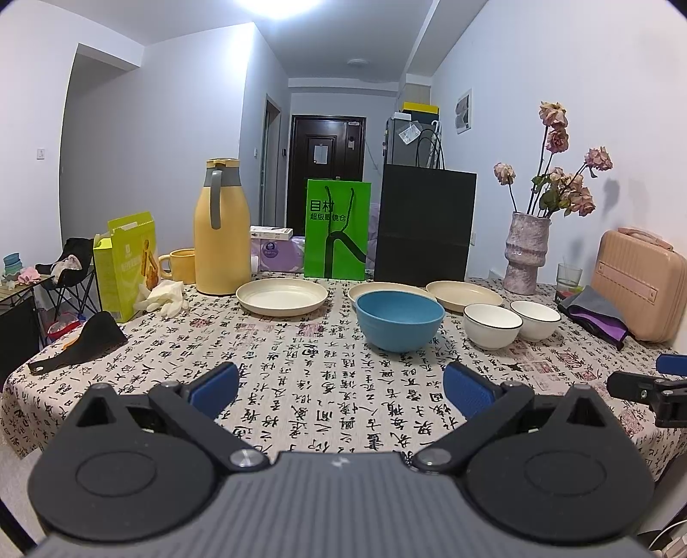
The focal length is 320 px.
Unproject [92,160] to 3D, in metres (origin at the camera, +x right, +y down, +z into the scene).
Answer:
(-3.084, -1.553, 2.841)

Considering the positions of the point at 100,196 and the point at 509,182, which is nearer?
the point at 509,182

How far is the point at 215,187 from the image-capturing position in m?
0.634

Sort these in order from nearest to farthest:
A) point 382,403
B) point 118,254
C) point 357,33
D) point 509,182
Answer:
point 382,403 → point 118,254 → point 509,182 → point 357,33

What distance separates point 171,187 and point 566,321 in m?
3.516

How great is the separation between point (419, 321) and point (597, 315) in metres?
0.496

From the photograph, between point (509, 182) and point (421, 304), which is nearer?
point (421, 304)

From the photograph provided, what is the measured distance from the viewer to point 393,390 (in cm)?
43.2

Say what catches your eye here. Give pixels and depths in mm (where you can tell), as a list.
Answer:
- glass (568, 276)
- snack box (126, 263): 553 mm
- blue bowl (399, 319)
- yellow thermos (222, 227): 695 mm

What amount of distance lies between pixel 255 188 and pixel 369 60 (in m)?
2.367

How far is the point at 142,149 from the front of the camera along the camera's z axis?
2.842m

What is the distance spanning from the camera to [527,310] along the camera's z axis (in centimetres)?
63.8

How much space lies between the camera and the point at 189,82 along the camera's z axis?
2.641 meters

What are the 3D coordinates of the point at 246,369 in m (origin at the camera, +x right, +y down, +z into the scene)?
(-0.144, 0.126, 0.458)

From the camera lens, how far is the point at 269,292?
78.3 cm

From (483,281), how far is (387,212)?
1.366ft

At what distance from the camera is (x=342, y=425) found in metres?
0.360

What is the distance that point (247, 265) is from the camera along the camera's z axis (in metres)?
0.787
